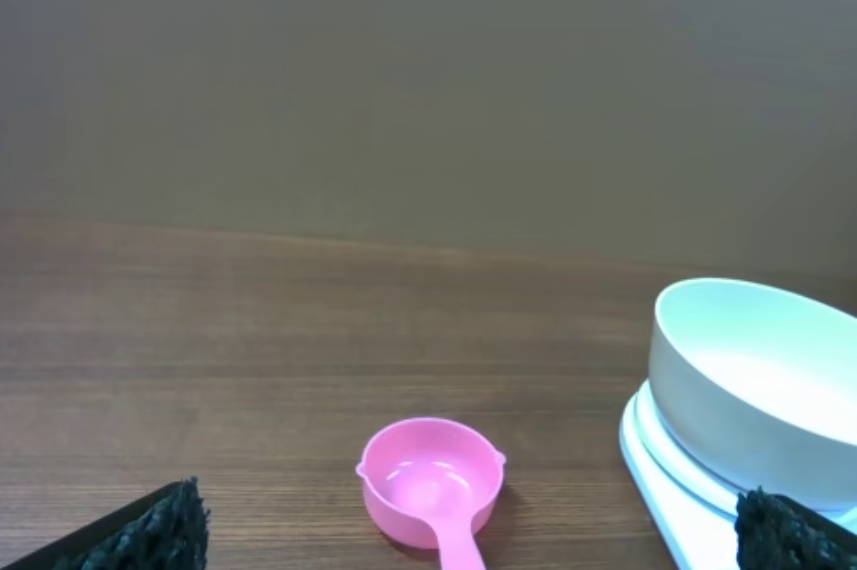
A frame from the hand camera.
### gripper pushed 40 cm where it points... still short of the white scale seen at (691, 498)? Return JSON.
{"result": false}

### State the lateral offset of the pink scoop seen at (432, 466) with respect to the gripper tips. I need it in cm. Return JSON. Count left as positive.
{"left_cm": 3.0}

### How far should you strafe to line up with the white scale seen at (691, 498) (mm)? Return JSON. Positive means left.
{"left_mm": -114}

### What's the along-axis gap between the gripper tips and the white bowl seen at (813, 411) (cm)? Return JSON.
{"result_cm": 24.4}

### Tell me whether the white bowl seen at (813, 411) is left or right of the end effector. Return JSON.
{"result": "right"}

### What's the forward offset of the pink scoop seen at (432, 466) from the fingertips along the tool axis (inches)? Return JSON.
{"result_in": 7.5}

